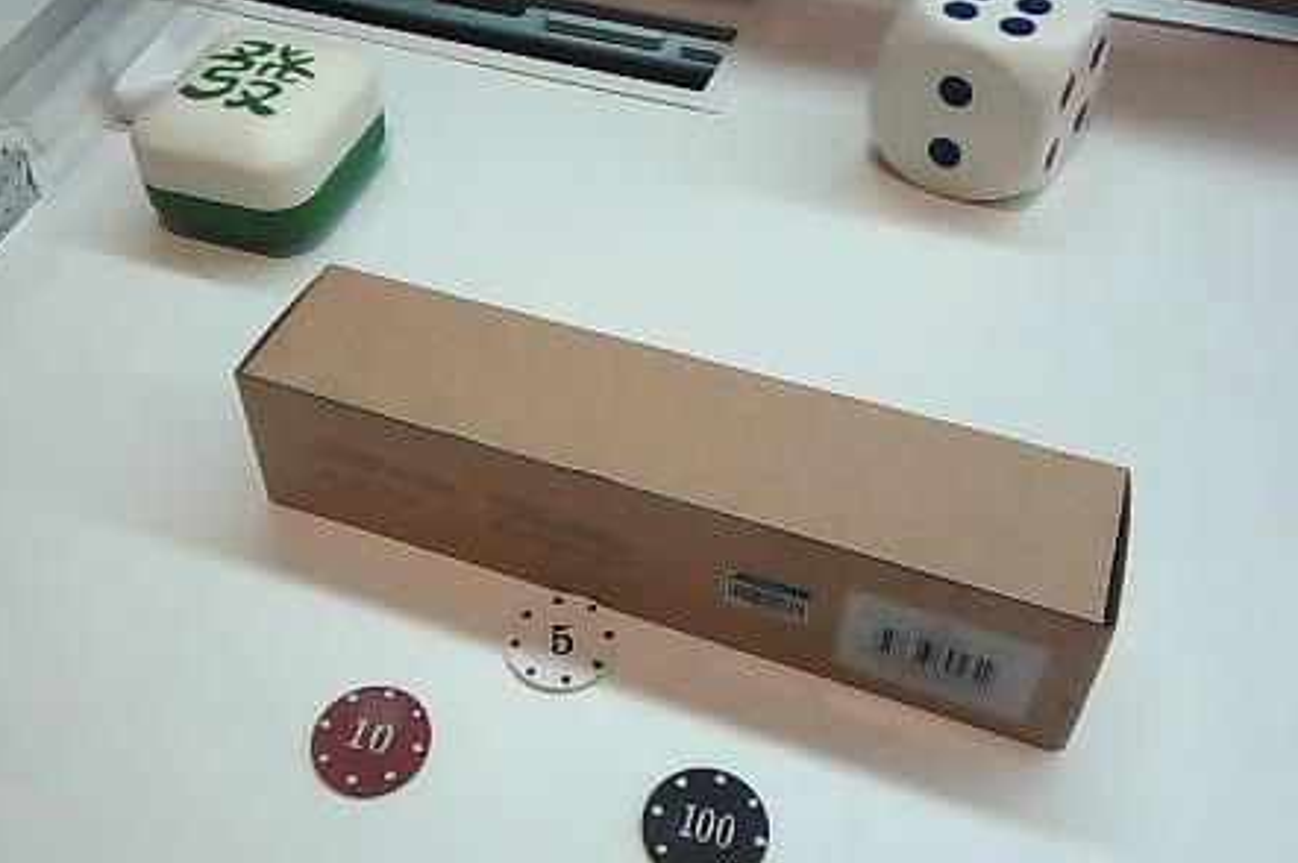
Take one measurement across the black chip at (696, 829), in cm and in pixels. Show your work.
Actual span: about 3.8 cm
Edges: (644, 829), (767, 829)
Span in the image = 767 - 644 = 123 px
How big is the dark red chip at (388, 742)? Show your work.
Actual span: about 3.8 cm
Edges: (312, 742), (430, 742)
Span in the image = 430 - 312 = 118 px
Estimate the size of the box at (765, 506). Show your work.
Actual span: about 29.0 cm
Edges: (256, 344), (1115, 618)
Span in the image = sqrt((1115 - 256)^2 + (618 - 344)^2) = 902 px
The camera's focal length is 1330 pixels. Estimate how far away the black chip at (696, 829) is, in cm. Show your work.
Distance from the camera = focal length * actual span / span in the image = 1330 * 3.8 / 123 = 41.1 cm
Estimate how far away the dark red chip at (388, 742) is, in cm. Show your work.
Distance from the camera = focal length * actual span / span in the image = 1330 * 3.8 / 118 = 42.8 cm
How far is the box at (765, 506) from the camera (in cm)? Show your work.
Distance from the camera = focal length * actual span / span in the image = 1330 * 29.0 / 902 = 42.8 cm
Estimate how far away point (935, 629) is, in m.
0.41
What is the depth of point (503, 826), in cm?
41.4
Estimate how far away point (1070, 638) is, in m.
0.39
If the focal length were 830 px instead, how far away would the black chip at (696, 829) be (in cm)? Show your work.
Distance from the camera = focal length * actual span / span in the image = 830 * 3.8 / 123 = 25.6 cm
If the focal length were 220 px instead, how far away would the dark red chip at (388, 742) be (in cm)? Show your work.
Distance from the camera = focal length * actual span / span in the image = 220 * 3.8 / 118 = 7.1 cm
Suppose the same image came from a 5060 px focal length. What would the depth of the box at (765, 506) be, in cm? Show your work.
Distance from the camera = focal length * actual span / span in the image = 5060 * 29.0 / 902 = 162.7 cm
